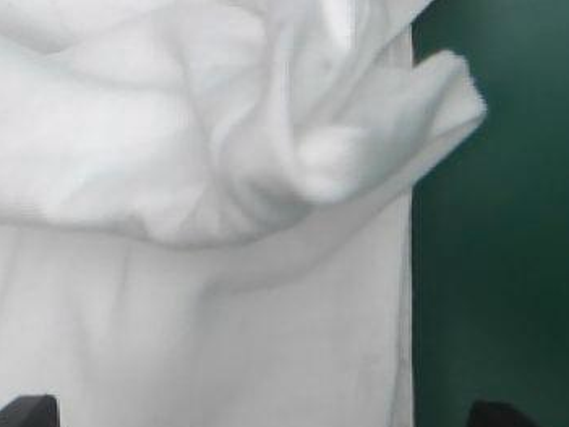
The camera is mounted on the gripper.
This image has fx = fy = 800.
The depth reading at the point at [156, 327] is 7 in.
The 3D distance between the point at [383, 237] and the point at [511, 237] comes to 1 in.
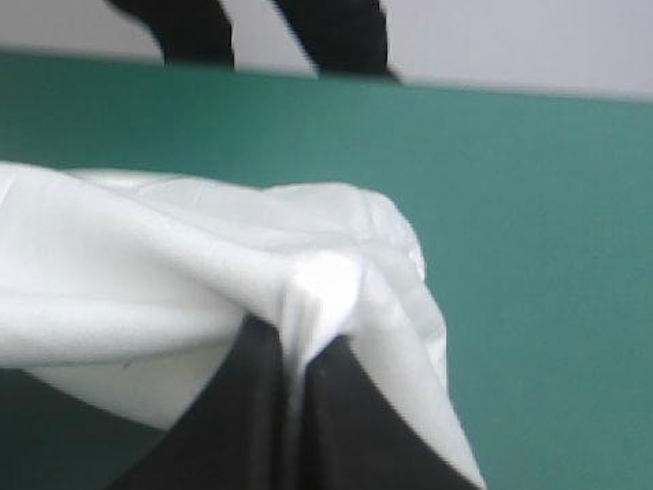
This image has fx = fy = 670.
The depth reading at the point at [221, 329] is 5 in.
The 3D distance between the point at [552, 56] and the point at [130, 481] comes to 54 in.
